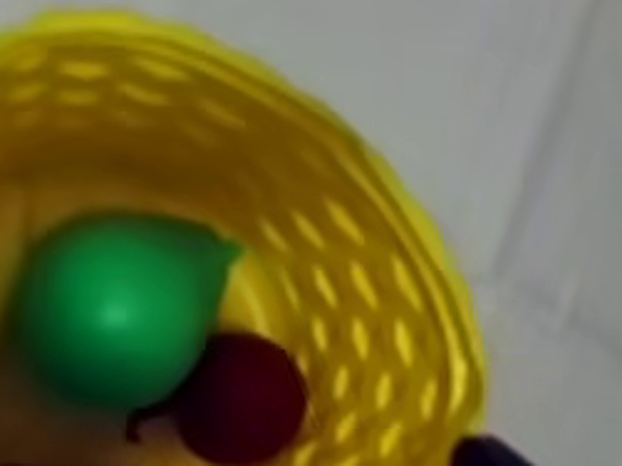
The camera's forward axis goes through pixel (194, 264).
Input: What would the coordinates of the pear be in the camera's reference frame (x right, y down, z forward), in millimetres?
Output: [-22, 11, 278]
